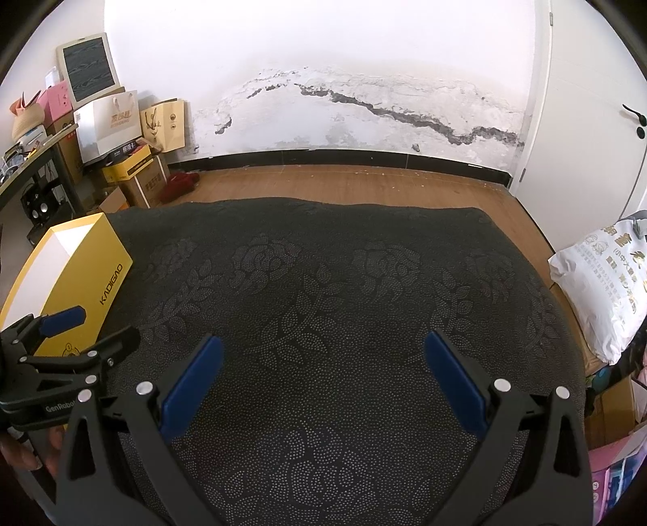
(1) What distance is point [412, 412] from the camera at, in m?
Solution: It's roughly 0.192 m from the lens.
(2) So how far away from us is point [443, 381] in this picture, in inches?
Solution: The camera is 3.5 in from point [443, 381].
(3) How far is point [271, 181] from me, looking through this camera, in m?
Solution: Estimated at 1.382 m.
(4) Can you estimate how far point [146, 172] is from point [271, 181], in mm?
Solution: Around 799 mm, point to point.
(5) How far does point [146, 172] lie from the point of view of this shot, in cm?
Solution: Maybe 112.2 cm.
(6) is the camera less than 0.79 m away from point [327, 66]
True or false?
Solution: false
